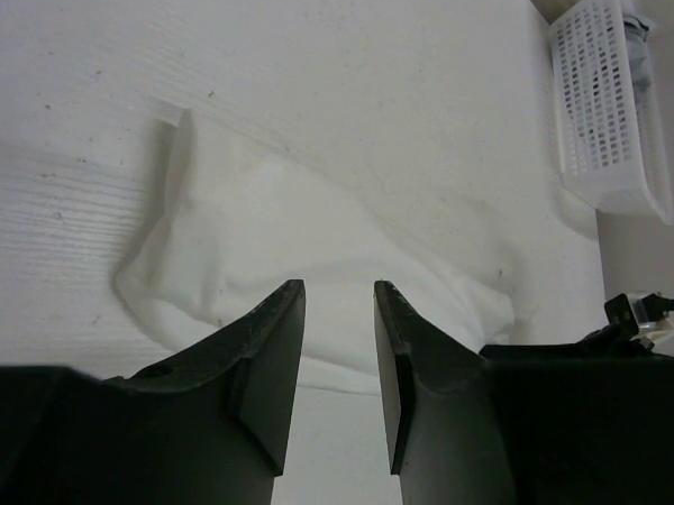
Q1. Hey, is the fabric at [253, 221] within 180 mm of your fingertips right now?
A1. Yes.

